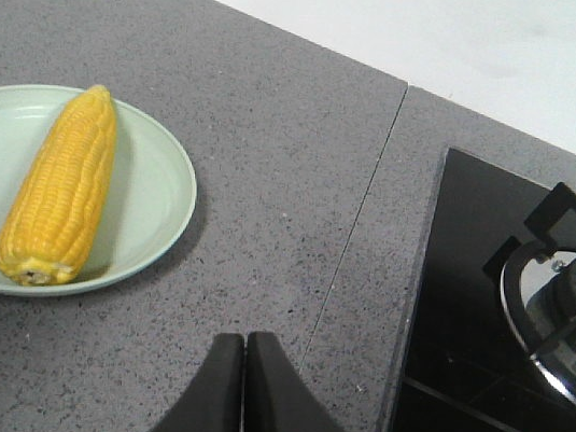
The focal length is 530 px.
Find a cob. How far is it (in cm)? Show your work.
Location: (52, 221)
Endpoints: (29, 170), (102, 203)
Size in pixels = √((102 - 29)² + (203 - 170)²) = 80 px
True size ≈ 4.8 cm
Distance = focal length × true size / size in pixels = 530 × 4.8 / 80 = 31.8 cm
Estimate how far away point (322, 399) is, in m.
0.325
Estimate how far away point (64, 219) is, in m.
0.307
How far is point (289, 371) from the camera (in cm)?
9.7
